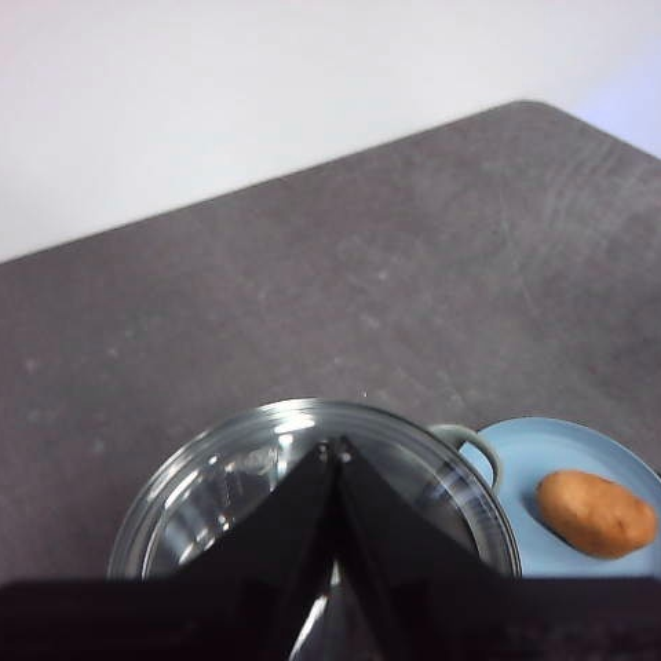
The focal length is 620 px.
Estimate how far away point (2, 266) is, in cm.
78.0
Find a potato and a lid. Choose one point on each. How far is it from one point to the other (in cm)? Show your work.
Potato: at (596, 514), depth ≈ 49.5 cm
Lid: at (227, 475), depth ≈ 45.0 cm
Offset across the image ≈ 28.6 cm
Depth offset = 49.5 − 45.0 = 4.5 cm
Total distance = √(offset across the image² + depth offset²) = √(28.6² + 4.5²) = 29.0 cm
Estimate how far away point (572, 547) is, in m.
0.528
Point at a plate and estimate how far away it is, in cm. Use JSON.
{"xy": [529, 455], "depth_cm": 59.4}
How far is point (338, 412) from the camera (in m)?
0.472
